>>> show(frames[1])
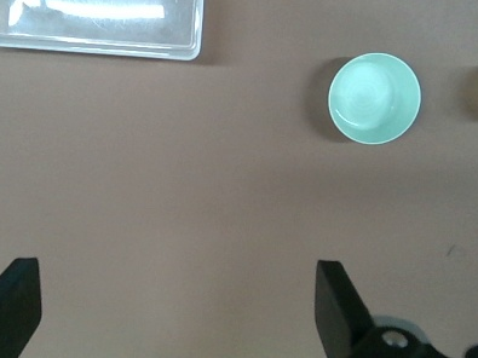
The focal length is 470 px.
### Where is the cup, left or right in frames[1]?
Right

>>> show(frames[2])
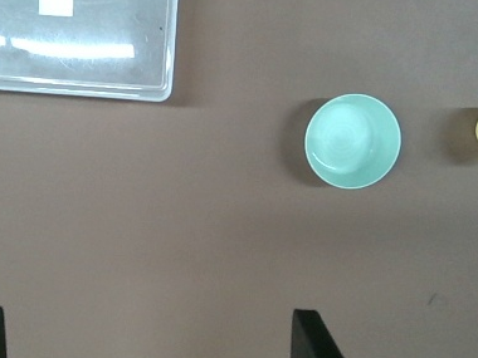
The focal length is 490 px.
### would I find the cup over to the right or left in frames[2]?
Right

